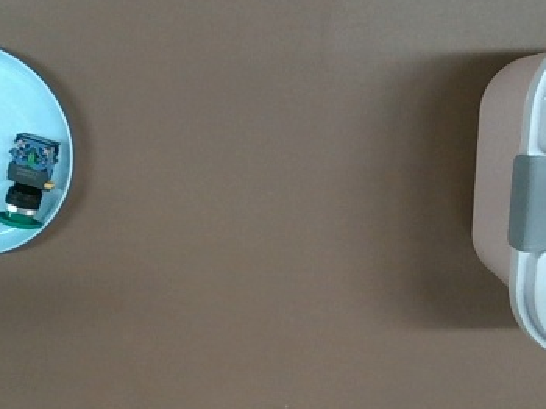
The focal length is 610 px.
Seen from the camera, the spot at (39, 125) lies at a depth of 51 centimetres.
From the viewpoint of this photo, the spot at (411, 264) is 57 centimetres away.
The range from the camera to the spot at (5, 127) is 51 centimetres.
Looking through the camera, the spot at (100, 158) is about 52 centimetres away.
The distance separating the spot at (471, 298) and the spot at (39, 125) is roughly 43 centimetres.
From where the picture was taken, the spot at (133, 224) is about 54 centimetres away.
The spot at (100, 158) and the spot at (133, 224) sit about 7 centimetres from each other.
